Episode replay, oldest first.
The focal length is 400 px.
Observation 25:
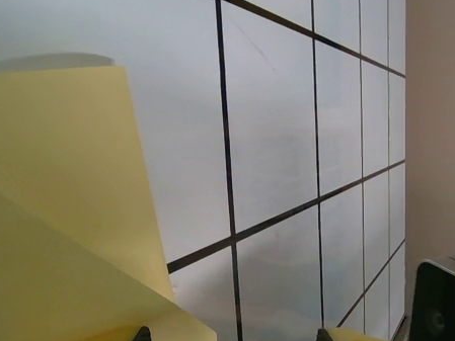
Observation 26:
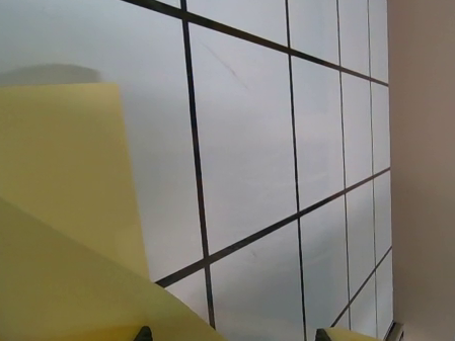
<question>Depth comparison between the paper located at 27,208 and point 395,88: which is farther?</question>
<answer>point 395,88</answer>
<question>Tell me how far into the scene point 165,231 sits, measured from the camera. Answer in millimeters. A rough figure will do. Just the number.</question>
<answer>148</answer>
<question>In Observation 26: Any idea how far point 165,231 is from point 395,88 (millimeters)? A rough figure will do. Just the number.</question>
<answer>482</answer>
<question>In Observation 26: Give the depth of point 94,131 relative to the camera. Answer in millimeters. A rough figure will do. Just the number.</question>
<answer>119</answer>
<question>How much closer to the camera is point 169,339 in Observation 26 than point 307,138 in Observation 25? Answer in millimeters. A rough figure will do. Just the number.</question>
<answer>128</answer>
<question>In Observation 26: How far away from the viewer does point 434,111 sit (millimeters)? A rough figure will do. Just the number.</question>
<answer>523</answer>
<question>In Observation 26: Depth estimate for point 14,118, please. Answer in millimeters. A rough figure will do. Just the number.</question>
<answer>99</answer>
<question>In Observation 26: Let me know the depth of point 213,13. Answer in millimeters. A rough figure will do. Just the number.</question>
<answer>179</answer>
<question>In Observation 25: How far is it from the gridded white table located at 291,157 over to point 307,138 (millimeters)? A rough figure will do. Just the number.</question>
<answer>25</answer>
